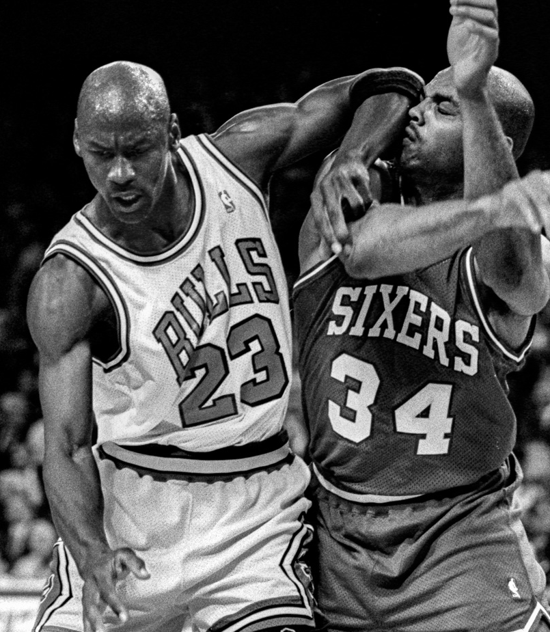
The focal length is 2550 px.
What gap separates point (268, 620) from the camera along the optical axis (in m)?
5.48

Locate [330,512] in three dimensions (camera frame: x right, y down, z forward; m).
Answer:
(0.13, 0.47, 6.04)

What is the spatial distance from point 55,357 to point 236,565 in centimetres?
66

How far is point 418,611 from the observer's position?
5769 millimetres

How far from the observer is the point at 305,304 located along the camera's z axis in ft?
19.9

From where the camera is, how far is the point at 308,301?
19.8ft

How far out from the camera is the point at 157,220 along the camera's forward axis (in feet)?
18.5

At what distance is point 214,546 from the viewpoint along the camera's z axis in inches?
221

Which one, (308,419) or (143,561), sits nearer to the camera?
(143,561)

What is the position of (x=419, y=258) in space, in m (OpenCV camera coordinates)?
(0.28, -0.11, 4.99)

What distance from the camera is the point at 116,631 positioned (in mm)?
5617

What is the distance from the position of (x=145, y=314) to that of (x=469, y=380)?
813 millimetres

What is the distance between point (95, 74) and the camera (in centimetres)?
550

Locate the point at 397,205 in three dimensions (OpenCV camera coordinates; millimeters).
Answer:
(253, -227, 5237)

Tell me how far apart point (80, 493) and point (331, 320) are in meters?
0.90

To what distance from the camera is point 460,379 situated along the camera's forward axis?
5.86 m

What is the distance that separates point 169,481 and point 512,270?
1.01 m

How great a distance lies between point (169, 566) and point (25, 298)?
34.8 ft

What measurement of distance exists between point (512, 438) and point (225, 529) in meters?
0.79
